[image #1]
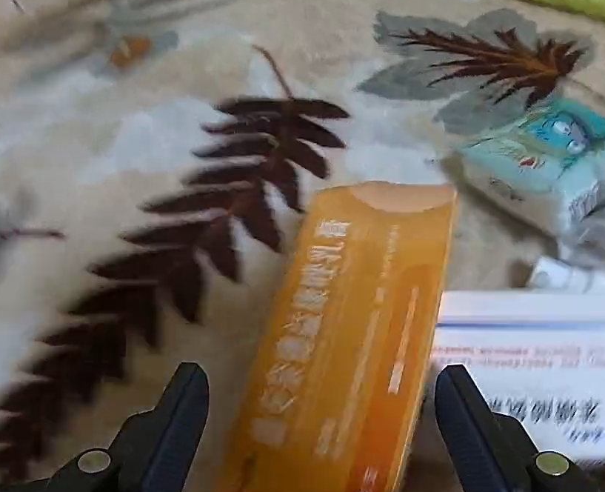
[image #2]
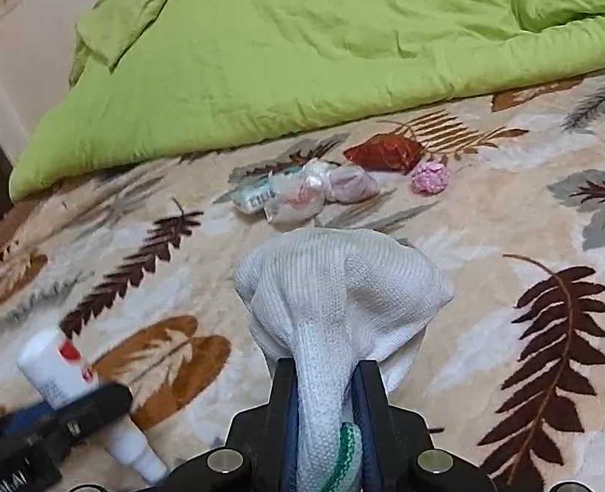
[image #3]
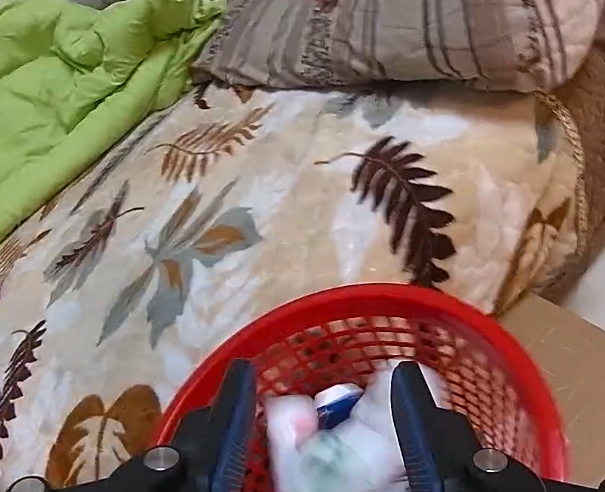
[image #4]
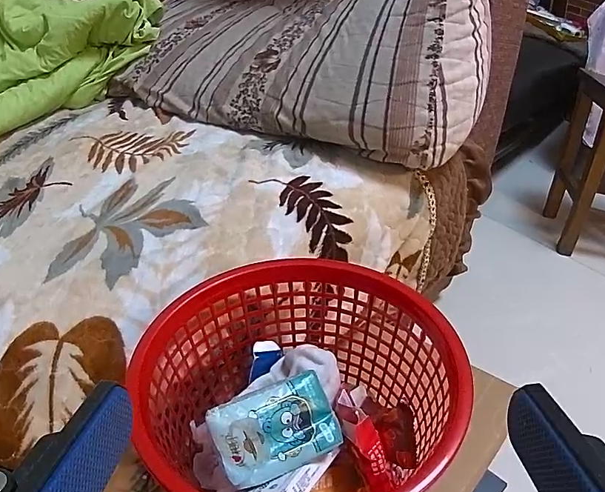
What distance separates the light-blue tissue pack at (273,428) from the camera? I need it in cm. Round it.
26 centimetres

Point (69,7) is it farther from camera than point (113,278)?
yep

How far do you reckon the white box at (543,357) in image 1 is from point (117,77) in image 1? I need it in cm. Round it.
25 centimetres

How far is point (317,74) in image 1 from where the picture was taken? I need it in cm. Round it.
22 centimetres

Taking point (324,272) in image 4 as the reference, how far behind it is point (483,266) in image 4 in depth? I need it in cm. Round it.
73 centimetres

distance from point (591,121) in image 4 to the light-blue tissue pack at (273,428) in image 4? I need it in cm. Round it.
137 centimetres

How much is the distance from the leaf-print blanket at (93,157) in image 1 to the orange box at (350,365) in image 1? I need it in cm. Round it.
15 centimetres

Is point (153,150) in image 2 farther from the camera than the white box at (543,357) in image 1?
yep

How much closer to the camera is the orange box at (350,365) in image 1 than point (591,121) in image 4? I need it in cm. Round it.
105 centimetres

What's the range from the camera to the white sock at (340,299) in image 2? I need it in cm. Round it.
12 centimetres

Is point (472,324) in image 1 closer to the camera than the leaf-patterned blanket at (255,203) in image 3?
yep

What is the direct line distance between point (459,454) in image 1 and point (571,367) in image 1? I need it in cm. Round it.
5 centimetres

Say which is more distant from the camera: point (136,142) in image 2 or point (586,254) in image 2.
point (136,142) in image 2

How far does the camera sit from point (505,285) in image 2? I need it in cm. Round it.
26 centimetres

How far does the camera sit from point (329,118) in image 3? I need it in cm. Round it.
41 centimetres

